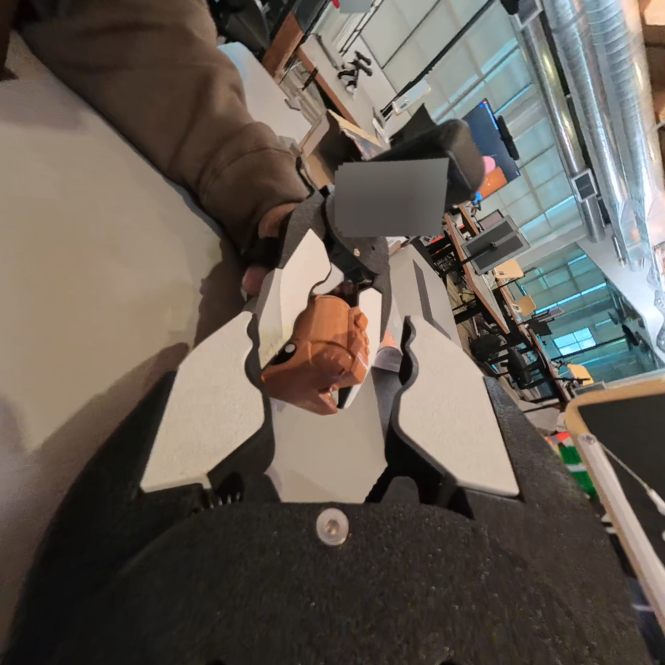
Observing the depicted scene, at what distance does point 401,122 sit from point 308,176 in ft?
17.537

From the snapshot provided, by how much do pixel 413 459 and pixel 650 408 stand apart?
523 mm

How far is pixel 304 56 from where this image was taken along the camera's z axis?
4.364 feet

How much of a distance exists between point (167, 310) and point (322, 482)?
0.593 ft

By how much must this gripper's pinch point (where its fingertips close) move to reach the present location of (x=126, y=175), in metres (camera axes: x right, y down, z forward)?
(-0.164, -0.117, 0.078)

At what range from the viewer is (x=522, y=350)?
4.260 m

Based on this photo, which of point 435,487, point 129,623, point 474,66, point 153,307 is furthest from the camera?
point 474,66

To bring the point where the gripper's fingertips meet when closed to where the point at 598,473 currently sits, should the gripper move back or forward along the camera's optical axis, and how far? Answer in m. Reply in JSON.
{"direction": "forward", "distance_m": 0.219}

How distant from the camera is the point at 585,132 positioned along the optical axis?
418.9 centimetres

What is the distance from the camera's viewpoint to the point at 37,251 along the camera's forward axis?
0.158 metres

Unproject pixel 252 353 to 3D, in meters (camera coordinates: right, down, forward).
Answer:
(-0.029, 0.007, 0.101)

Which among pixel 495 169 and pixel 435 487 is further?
pixel 495 169

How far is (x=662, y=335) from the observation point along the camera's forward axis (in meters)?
4.918

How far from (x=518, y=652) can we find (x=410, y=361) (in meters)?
0.068

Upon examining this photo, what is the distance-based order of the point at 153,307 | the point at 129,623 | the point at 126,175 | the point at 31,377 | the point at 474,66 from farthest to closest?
1. the point at 474,66
2. the point at 126,175
3. the point at 153,307
4. the point at 31,377
5. the point at 129,623

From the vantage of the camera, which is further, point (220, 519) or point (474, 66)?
point (474, 66)

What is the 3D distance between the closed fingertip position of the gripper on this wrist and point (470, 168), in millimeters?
116

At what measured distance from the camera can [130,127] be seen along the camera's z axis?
8.80 inches

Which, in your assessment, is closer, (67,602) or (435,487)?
(67,602)

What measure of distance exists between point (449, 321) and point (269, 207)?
628 mm

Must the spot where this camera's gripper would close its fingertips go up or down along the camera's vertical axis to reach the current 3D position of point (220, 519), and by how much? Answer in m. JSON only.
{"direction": "down", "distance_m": 0.042}

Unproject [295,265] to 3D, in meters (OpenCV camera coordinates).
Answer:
(-0.021, -0.039, 0.161)

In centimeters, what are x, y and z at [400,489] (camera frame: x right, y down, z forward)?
(1.4, 3.3, 5.9)

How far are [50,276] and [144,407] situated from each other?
5.69 inches

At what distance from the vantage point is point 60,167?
188 mm

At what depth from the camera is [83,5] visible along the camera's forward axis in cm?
19.5

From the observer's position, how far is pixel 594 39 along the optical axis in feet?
10.719
